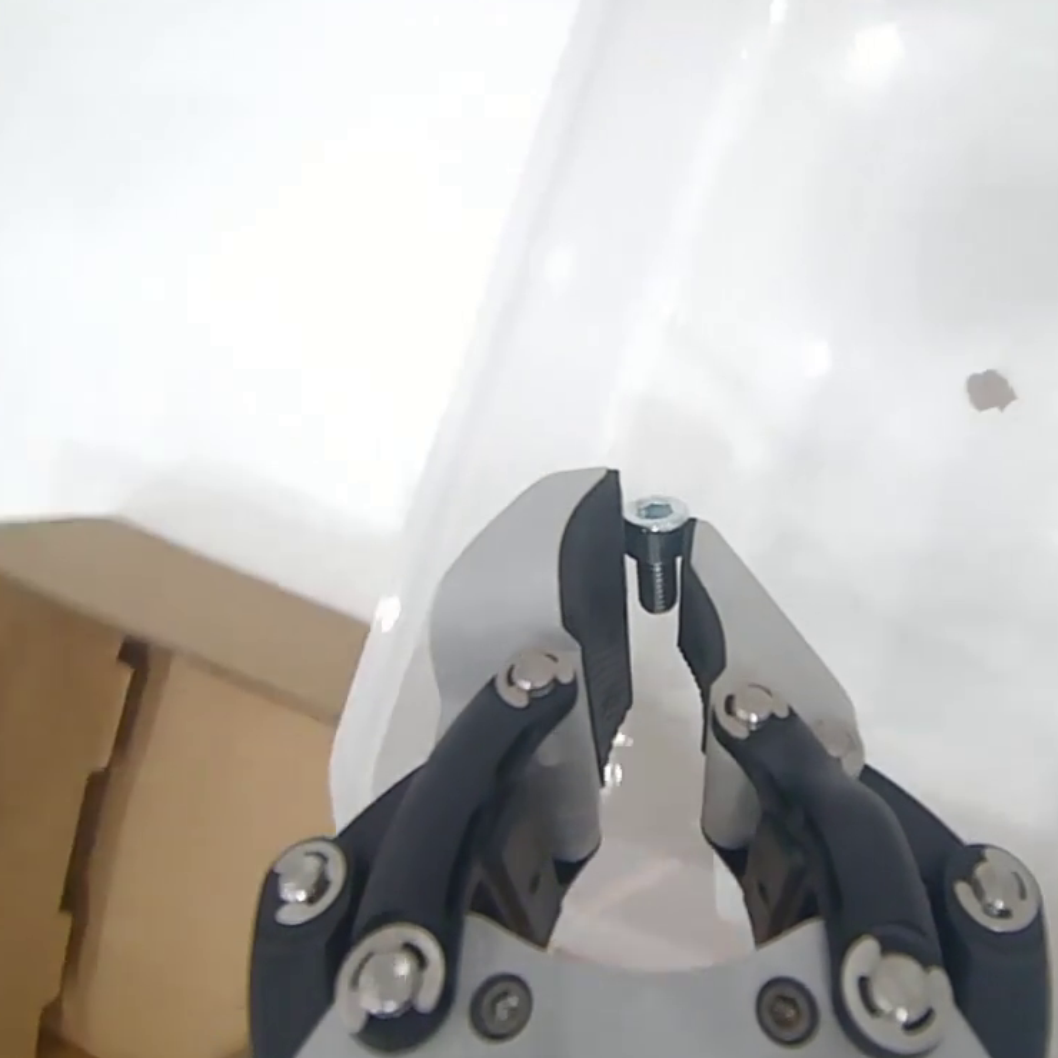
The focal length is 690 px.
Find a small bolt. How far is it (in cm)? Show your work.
Location: (655, 562)
Edges: (659, 496), (659, 614)
Size in the image = 614 − 496 = 118 px
True size ≈ 2.2 cm
Distance = focal length × true size ÷ size in the image = 690 × 2.2 ÷ 118 = 12.9 cm
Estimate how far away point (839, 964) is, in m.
0.061
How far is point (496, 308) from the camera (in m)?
0.197
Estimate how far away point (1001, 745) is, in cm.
19.9
